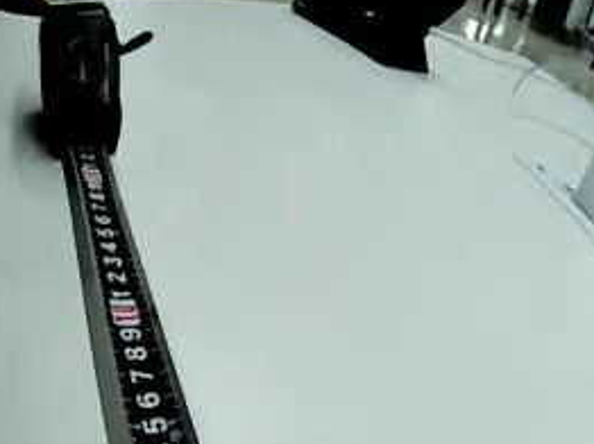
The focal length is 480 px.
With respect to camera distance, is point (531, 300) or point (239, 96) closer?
point (531, 300)

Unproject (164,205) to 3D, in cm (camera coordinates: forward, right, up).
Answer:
(24.4, -6.9, 0.9)

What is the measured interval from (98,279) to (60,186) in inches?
3.43

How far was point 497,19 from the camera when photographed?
475.5cm

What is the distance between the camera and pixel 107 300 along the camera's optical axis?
0.173m

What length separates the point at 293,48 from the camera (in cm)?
50.9

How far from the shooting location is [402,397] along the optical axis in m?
0.190

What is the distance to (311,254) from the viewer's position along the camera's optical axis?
24.3 cm

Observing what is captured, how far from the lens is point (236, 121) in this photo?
1.104 ft

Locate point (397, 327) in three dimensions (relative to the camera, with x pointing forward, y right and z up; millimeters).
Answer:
(221, 49, -48)

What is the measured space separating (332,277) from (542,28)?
5971 millimetres

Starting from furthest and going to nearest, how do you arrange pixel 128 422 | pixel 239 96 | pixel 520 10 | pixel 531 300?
pixel 520 10 → pixel 239 96 → pixel 531 300 → pixel 128 422

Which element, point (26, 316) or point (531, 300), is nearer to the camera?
point (26, 316)

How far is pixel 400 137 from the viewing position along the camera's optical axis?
15.20 inches

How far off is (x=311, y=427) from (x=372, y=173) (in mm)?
197

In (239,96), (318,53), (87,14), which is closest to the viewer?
(87,14)

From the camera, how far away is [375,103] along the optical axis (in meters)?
0.431

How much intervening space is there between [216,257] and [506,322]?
0.532 feet

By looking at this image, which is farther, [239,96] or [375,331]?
[239,96]

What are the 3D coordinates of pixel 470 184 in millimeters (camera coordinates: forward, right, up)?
(359, 137, 32)

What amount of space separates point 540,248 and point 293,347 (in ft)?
0.738

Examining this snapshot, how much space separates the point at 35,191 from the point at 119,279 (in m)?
0.092

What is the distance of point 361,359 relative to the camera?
0.199 meters
